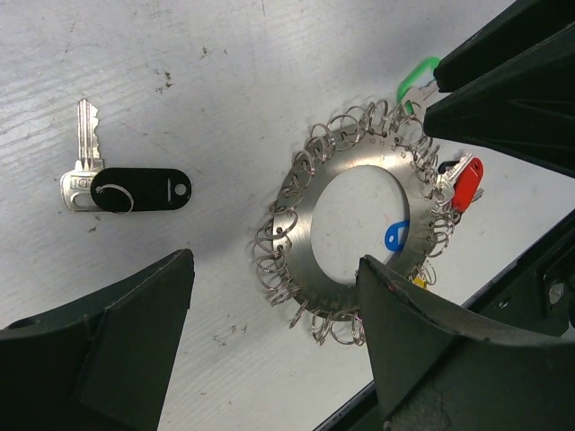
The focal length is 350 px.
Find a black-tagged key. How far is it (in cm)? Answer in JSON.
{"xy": [119, 189], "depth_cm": 17.0}
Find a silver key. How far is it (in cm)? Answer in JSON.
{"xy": [75, 183], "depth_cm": 16.7}
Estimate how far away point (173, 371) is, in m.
0.209
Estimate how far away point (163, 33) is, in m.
0.173
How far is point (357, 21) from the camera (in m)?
0.222
